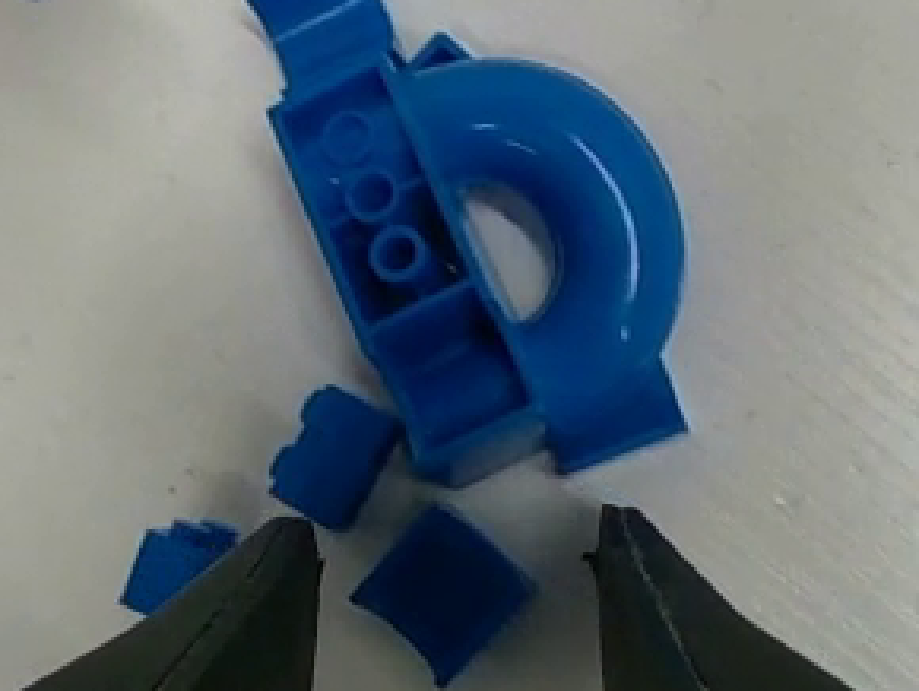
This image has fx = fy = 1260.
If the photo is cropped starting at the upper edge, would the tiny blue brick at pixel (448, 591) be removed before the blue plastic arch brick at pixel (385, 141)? No.
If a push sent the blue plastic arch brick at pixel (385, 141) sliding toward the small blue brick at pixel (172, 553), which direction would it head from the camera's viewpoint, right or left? Left.
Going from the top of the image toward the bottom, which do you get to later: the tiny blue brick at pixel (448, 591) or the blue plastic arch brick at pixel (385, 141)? The tiny blue brick.
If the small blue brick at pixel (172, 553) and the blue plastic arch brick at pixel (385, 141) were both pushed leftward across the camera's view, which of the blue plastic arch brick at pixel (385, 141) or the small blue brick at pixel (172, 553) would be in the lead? The small blue brick.
